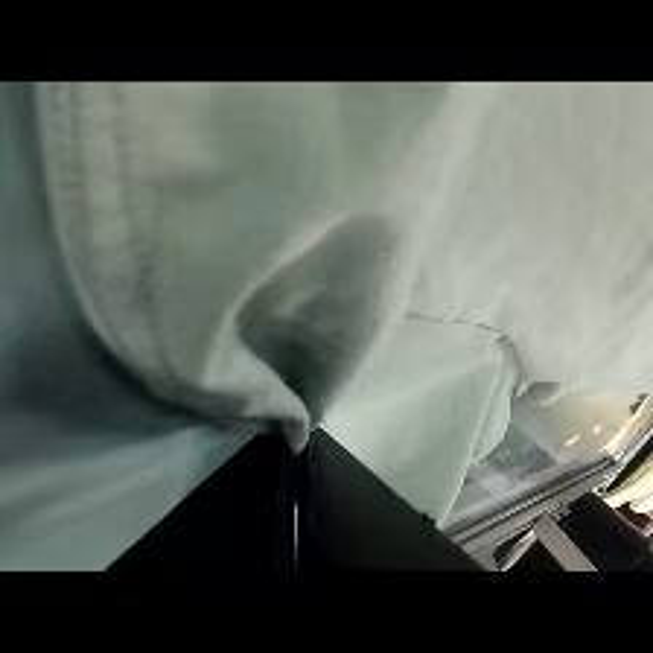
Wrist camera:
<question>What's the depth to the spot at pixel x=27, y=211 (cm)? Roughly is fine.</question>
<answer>about 9 cm</answer>
